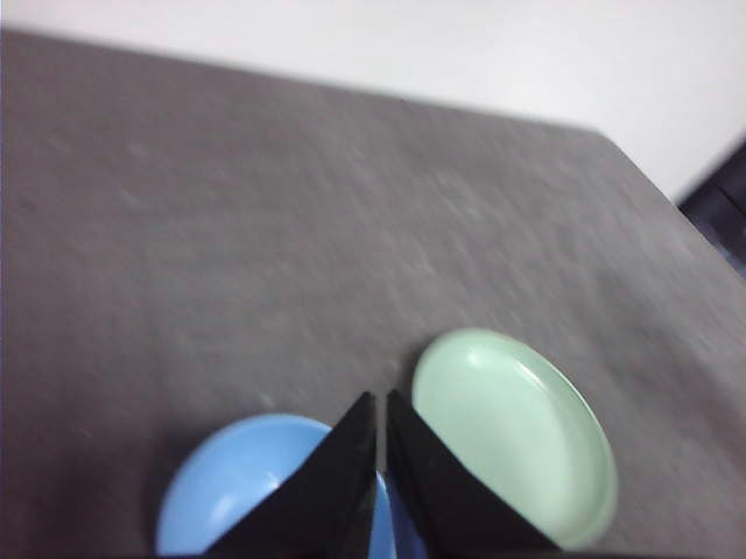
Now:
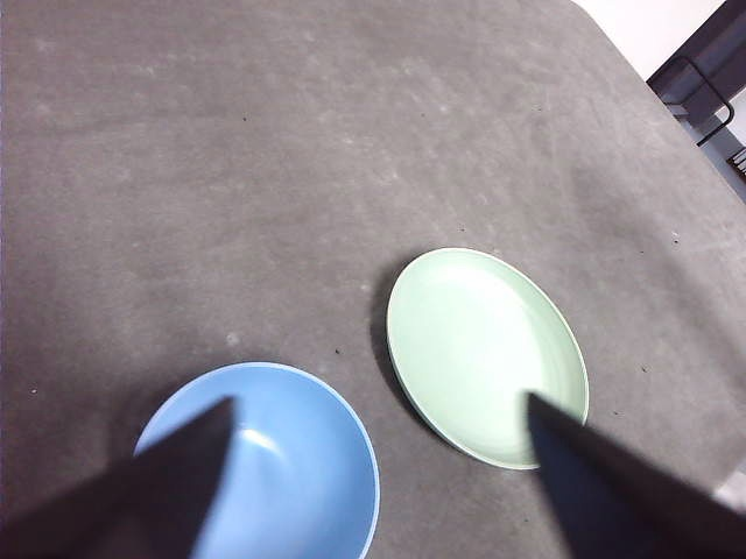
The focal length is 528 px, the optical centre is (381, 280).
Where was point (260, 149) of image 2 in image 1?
[307, 240]
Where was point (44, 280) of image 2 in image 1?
[113, 335]
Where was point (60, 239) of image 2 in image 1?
[130, 303]
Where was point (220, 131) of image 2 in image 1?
[275, 223]
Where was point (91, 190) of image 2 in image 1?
[162, 265]
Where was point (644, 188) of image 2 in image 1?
[673, 295]
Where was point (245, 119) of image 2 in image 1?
[297, 215]
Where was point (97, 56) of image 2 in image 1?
[179, 161]
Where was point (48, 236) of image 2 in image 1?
[121, 300]
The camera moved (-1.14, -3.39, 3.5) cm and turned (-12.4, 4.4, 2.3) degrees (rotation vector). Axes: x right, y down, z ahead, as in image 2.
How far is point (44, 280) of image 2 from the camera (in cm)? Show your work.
Same point in image 1: (113, 335)
Lens distortion: small
With the camera's turn undone = (113, 335) rotated by (12.4, -4.4, -2.3) degrees = (60, 232)
Disparity in y = 232 - 280 = -48 px
Pixels from centre = 232 - 280 = -48 px
Depth = (focal length × move down - pixels from centre × move ahead) / disparity = (528 × (-3.39) - (-48) × 3.5) / (-48) = (-1789.92 - (-168)) / (-48) = -1621.92 / (-48) = 33.8 cm
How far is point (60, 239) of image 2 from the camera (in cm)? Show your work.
Same point in image 1: (130, 303)
Lens distortion: small
With the camera's turn undone = (130, 303) rotated by (12.4, -4.4, -2.3) degrees = (74, 198)
Disparity in y = 198 - 239 = -41 px
Pixels from centre = 198 - 280 = -82 px
Depth = (focal length × move down - pixels from centre × move ahead) / disparity = (528 × (-3.39) - (-82) × 3.5) / (-41) = (-1789.92 - (-287)) / (-41) = -1502.92 / (-41) = 36.7 cm
